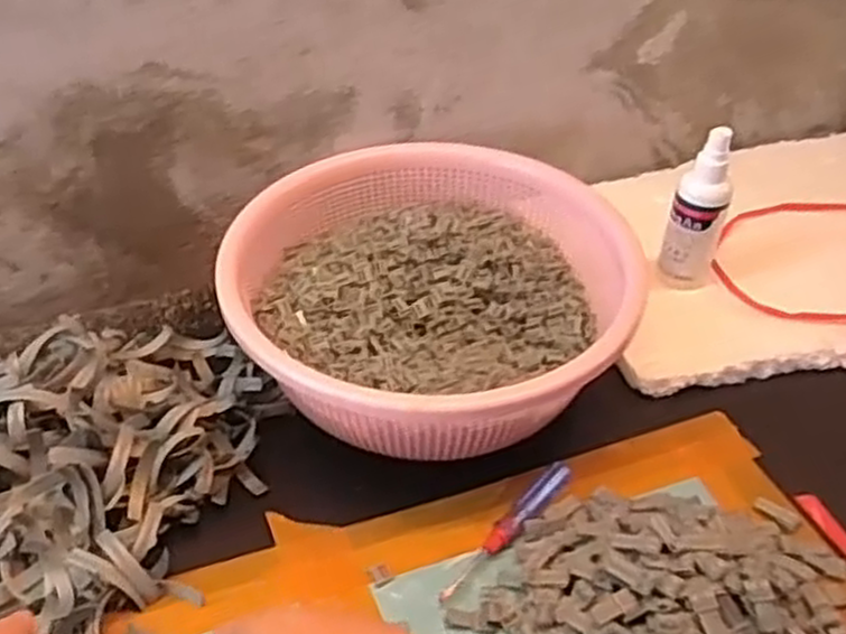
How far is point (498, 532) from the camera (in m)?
0.499
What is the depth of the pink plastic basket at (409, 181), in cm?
58.9
